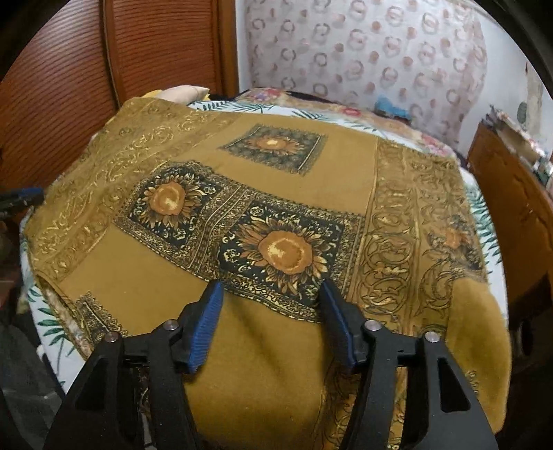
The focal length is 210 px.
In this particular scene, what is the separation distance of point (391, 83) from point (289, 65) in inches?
38.13

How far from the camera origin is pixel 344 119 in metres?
1.016

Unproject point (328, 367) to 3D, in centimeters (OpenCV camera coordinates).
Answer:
(2.8, 6.8, 8.7)

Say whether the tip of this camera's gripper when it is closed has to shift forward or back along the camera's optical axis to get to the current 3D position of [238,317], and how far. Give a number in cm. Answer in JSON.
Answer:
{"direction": "back", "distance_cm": 2.3}

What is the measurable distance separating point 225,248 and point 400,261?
11.5 cm

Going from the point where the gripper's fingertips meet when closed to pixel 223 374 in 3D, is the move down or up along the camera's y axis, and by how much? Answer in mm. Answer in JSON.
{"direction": "down", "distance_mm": 33}

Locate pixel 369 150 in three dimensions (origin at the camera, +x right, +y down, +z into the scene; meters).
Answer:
(0.119, -0.094, 0.224)

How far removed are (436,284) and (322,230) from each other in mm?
87

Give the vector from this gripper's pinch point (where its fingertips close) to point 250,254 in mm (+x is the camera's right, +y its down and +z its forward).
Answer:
(-14, -20, 4)

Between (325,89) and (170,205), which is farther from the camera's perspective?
(325,89)

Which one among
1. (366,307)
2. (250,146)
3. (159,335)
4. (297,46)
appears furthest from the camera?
(297,46)

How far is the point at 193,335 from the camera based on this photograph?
0.238 ft

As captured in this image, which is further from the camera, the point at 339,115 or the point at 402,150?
the point at 339,115

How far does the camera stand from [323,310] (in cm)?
10.3

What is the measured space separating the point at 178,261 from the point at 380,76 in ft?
6.696

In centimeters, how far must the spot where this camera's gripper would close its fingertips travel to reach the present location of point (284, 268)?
1.5

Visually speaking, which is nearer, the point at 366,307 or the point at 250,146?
the point at 366,307

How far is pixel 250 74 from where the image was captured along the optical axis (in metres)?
1.820

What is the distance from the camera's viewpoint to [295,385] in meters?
0.081

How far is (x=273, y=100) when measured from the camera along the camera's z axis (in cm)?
114.8

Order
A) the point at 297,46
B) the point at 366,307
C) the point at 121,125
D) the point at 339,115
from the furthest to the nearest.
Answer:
the point at 297,46 > the point at 339,115 > the point at 121,125 > the point at 366,307

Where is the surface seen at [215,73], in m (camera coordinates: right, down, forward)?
(-0.346, -0.969, 1.035)

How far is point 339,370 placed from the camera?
8.5 cm

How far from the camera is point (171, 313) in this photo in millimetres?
104

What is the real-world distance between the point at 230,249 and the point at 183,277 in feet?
0.117

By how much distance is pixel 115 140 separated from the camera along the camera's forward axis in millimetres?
251

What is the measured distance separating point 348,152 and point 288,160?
0.074m
